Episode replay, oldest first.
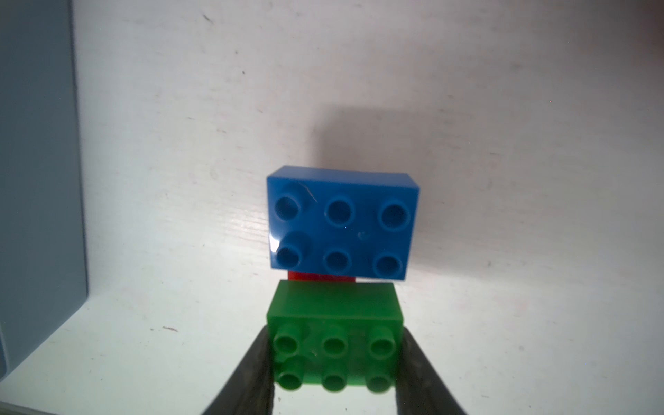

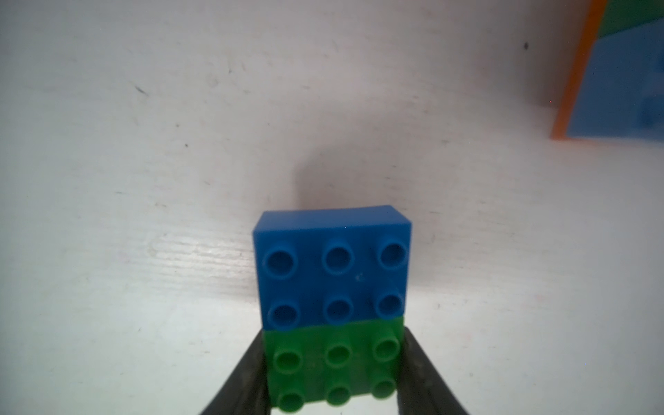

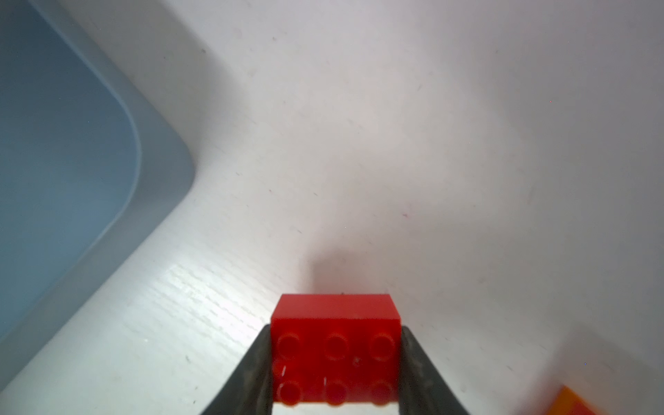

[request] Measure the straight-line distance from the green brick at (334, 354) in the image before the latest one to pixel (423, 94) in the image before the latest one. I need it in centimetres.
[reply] 8.8 cm
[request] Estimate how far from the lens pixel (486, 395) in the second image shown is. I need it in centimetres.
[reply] 14.5 cm
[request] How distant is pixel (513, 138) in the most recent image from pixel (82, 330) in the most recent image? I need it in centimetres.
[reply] 23.8 cm
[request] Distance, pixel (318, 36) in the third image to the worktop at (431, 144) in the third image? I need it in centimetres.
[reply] 7.5 cm
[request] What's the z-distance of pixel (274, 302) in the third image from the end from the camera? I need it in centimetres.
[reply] 7.9 cm
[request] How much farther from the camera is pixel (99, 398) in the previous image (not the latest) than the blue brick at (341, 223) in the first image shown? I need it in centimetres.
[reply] 3.0 cm
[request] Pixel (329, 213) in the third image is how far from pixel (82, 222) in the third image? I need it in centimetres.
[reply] 12.2 cm
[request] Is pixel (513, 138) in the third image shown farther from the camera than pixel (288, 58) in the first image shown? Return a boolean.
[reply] True
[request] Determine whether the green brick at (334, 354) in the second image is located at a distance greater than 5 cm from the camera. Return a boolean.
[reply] True
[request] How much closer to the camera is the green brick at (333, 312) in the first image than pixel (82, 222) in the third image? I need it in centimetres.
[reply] 3.9 cm
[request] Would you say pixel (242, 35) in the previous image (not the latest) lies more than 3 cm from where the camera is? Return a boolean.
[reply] True
